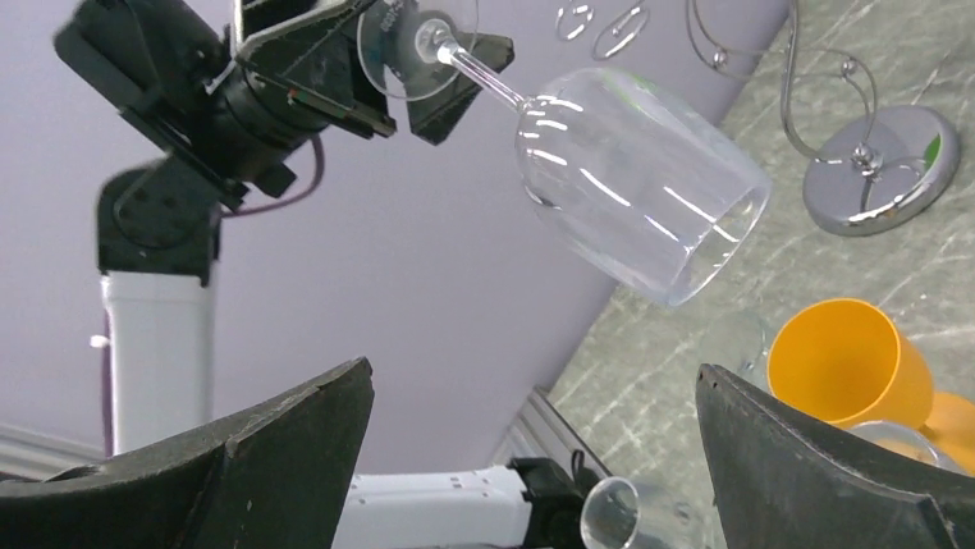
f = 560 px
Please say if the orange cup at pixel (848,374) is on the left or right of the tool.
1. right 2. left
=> 1. right
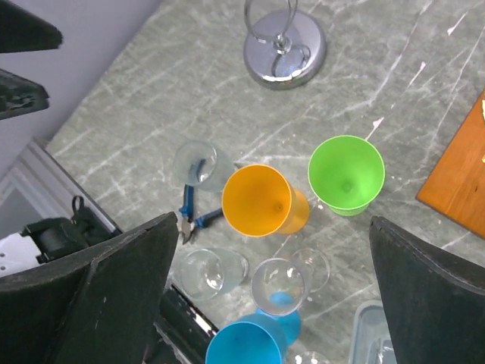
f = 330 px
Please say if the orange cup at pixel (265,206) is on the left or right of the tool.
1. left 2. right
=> 1. left
